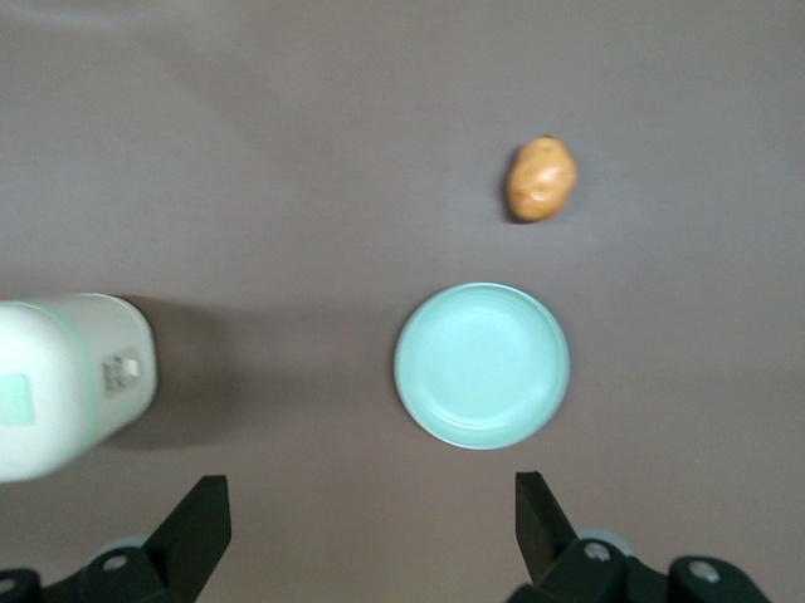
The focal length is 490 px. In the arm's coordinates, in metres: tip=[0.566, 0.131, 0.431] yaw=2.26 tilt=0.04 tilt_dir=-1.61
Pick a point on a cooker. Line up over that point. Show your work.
Cooker: at (69, 383)
Going straight down, the gripper lands at: (411, 308)
Offset right in the image ≈ -0.301 m
Offset up in the image ≈ -0.043 m
Image right, in the arm's axes = (cos(yaw), sin(yaw)) = (cos(2.26), sin(2.26)) = (-0.636, 0.772)
Image up, in the arm's axes = (-sin(yaw), cos(yaw)) = (-0.772, -0.636)
Move = offset right · image right + offset up · image up = -0.301 · (-0.636, 0.772) + (-0.043) · (-0.772, -0.636) = (0.225, -0.205) m
New position = tip + move = (0.566, 0.131) + (0.225, -0.205) = (0.791, -0.074) m
Distance to move = √(0.225² + (-0.205)²) = 0.304 m
Lined up before the move (within 0.02 m)? 0.304 ≥ 0.02, so no
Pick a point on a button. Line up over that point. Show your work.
Button: at (14, 400)
Going straight down, the gripper lands at: (411, 308)
Offset right in the image ≈ -0.337 m
Offset up in the image ≈ -0.050 m
Image right, in the arm's axes = (cos(yaw), sin(yaw)) = (cos(2.26), sin(2.26)) = (-0.636, 0.772)
Image up, in the arm's axes = (-sin(yaw), cos(yaw)) = (-0.772, -0.636)
Move = offset right · image right + offset up · image up = -0.337 · (-0.636, 0.772) + (-0.050) · (-0.772, -0.636) = (0.253, -0.228) m
New position = tip + move = (0.566, 0.131) + (0.253, -0.228) = (0.819, -0.097) m
Distance to move = √(0.253² + (-0.228)²) = 0.341 m
Lined up before the move (within 0.02 m)? 0.341 ≥ 0.02, so no
